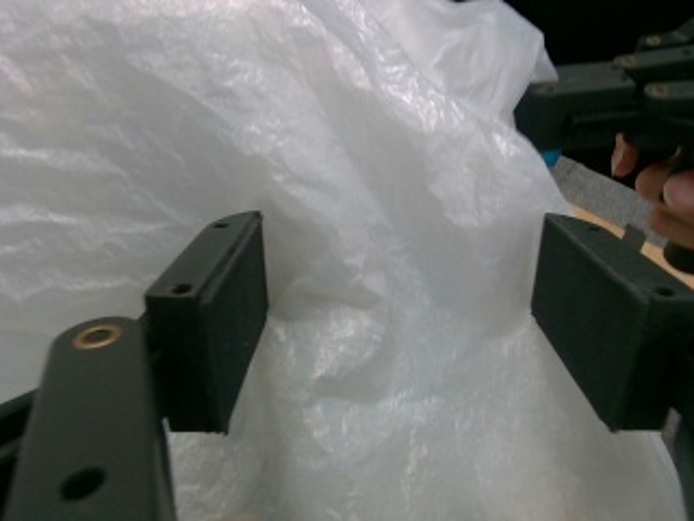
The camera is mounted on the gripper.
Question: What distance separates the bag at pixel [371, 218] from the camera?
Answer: 12.2 centimetres

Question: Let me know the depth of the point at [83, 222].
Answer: 12.5 centimetres

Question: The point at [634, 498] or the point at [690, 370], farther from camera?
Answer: the point at [634, 498]

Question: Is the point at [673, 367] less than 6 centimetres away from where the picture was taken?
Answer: no

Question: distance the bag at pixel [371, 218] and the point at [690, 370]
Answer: 7.6 centimetres

